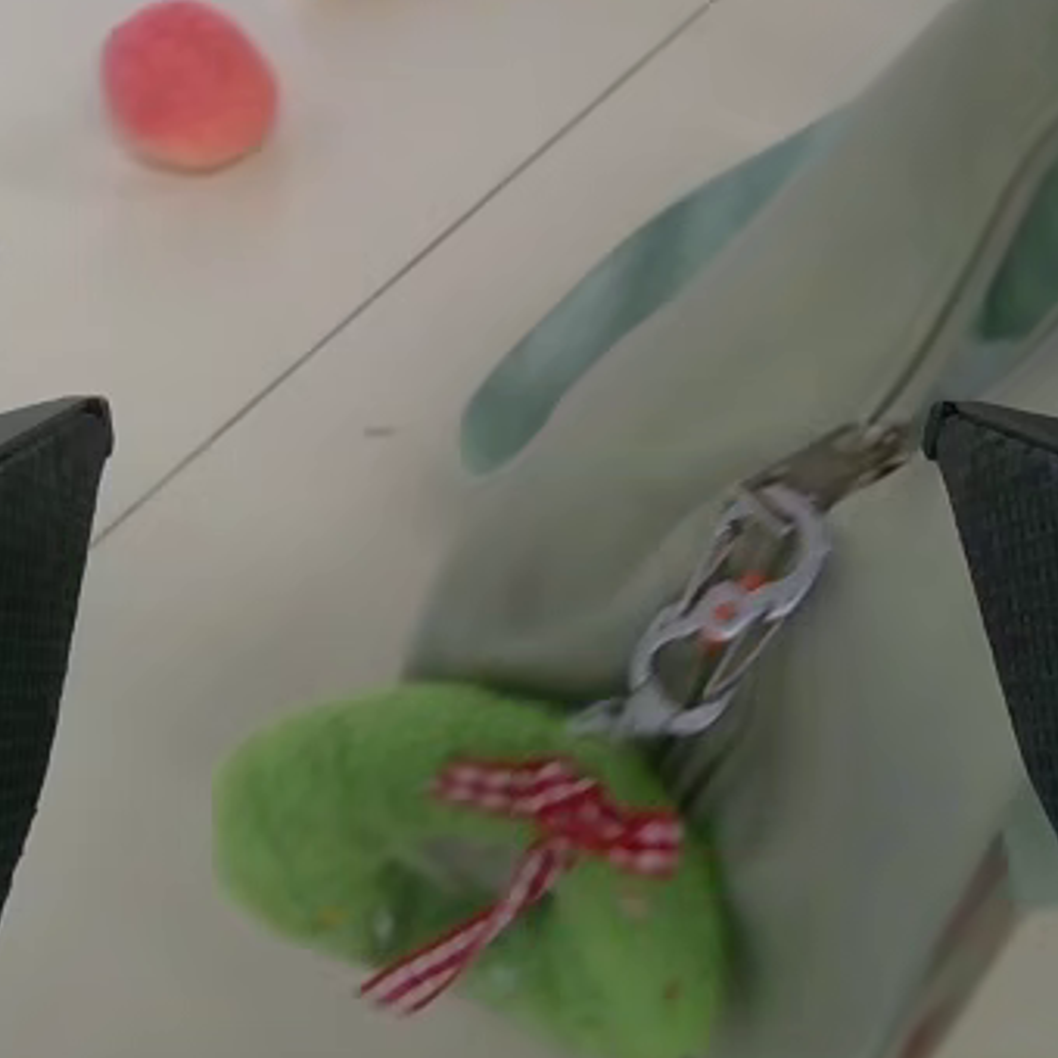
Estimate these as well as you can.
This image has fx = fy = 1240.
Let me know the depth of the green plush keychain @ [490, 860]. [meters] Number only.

0.157

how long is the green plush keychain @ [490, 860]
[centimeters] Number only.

7.1

